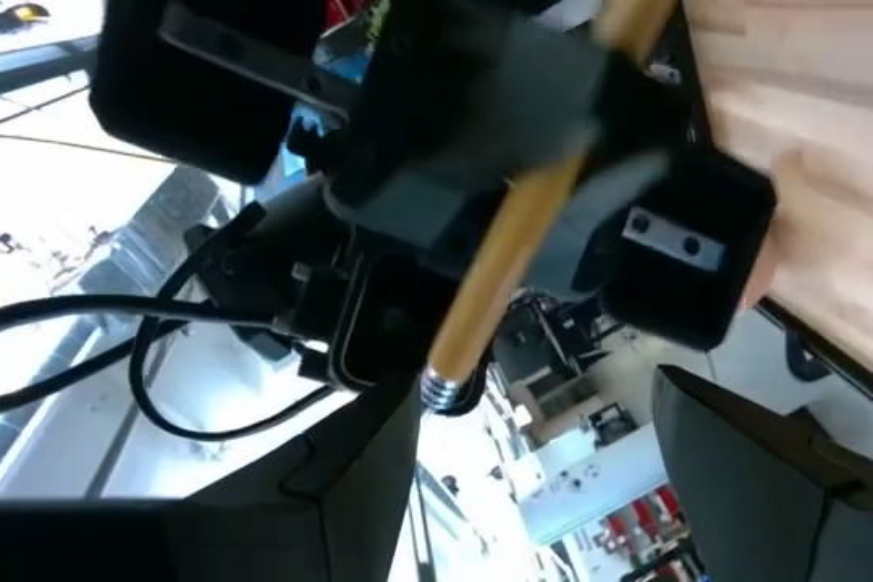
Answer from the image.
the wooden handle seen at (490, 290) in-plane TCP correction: left: 1 cm, up: 2 cm
